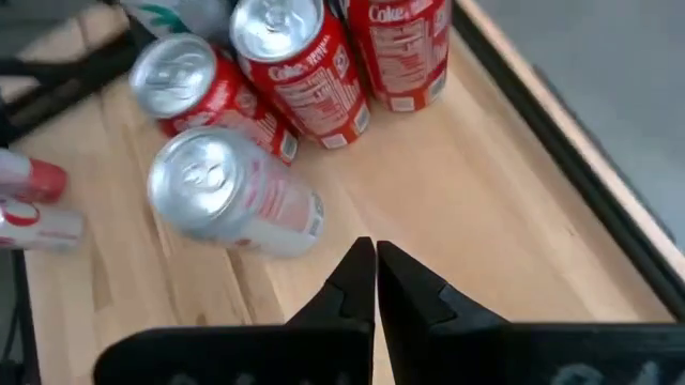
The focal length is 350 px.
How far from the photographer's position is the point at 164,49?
0.653 ft

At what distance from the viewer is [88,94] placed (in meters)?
0.586

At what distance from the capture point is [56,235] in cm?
47.6

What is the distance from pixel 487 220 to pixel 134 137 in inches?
21.02

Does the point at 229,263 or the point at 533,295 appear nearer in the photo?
the point at 533,295

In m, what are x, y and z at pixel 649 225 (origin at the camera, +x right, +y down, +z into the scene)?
(0.299, 0.032, 0.341)

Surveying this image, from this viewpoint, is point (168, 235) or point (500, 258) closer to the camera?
point (500, 258)

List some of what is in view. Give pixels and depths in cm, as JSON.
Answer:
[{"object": "silver can", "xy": [231, 195], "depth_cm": 17.0}]

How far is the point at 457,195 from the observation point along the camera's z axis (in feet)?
0.859

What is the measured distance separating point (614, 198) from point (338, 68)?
323mm

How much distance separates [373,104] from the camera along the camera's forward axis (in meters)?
0.292

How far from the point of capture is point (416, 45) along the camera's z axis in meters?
0.202

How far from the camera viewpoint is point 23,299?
511mm

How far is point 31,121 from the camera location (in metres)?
0.591

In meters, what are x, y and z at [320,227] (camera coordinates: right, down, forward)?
(-0.022, 0.027, 0.275)

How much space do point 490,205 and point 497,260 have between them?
39 millimetres

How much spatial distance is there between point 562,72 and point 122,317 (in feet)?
4.283

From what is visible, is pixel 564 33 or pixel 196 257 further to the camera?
pixel 564 33
